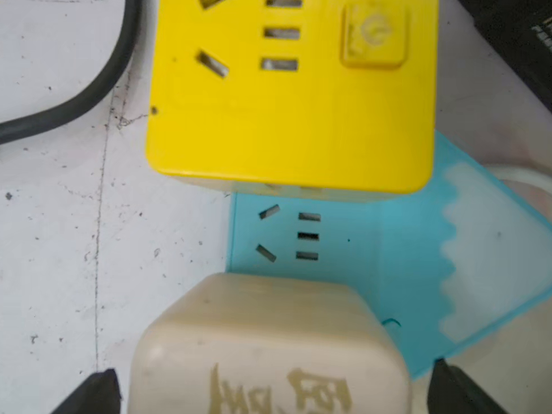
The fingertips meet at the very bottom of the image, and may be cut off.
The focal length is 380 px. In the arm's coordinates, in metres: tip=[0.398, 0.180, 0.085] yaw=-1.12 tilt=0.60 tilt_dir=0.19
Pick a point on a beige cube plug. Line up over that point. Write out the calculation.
Beige cube plug: at (261, 401)
Going straight down, the gripper lands at: (272, 391)
Gap right in the picture: about -0.006 m
Gap up in the picture: about 0.008 m (as if seen from straight overhead; perspective puts the point's pixel below the landing spot)
Picture right, in the arm's axes = (cos(yaw), sin(yaw)) = (cos(-1.12), sin(-1.12)) = (0.436, -0.900)
Picture up, in the arm's axes = (-sin(yaw), cos(yaw)) = (0.900, 0.436)
Move = gap right * picture right + gap up * picture up = -0.006 * (0.436, -0.900) + 0.008 * (0.900, 0.436) = (0.005, 0.009) m
Goal = tip + move = (0.398, 0.180) + (0.005, 0.009) = (0.403, 0.189) m
Distance to move = sqrt(0.005^2 + 0.009^2) = 0.010 m
Lined up to begin with (within 0.02 m)? 0.010 < 0.02, so yes
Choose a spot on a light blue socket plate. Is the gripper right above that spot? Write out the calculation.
Light blue socket plate: at (379, 241)
Going straight down, the gripper lands at: (272, 391)
Gap right in the picture: about 0.041 m
Gap up in the picture: about 0.032 m
Picture right, in the arm's axes = (cos(yaw), sin(yaw)) = (cos(-1.12), sin(-1.12)) = (0.436, -0.900)
Picture up, in the arm's axes = (-sin(yaw), cos(yaw)) = (0.900, 0.436)
Move = gap right * picture right + gap up * picture up = 0.041 * (0.436, -0.900) + 0.032 * (0.900, 0.436) = (0.047, -0.023) m
Goal = tip + move = (0.398, 0.180) + (0.047, -0.023) = (0.445, 0.157) m
Distance to move = sqrt(0.047^2 + (-0.023)^2) = 0.052 m
Lined up (within 0.02 m)? 0.052 >= 0.02, so no
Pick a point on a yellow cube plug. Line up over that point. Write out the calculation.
Yellow cube plug: at (296, 41)
Going straight down, the gripper lands at: (272, 391)
Gap right in the picture: about 0.000 m
Gap up in the picture: about 0.073 m
Picture right, in the arm's axes = (cos(yaw), sin(yaw)) = (cos(-1.12), sin(-1.12)) = (0.436, -0.900)
Picture up, in the arm's axes = (-sin(yaw), cos(yaw)) = (0.900, 0.436)
Move = gap right * picture right + gap up * picture up = 0.000 * (0.436, -0.900) + 0.073 * (0.900, 0.436) = (0.066, 0.032) m
Goal = tip + move = (0.398, 0.180) + (0.066, 0.032) = (0.464, 0.212) m
Distance to move = sqrt(0.066^2 + 0.032^2) = 0.073 m
Lined up to begin with (within 0.02 m)? 0.073 >= 0.02, so no
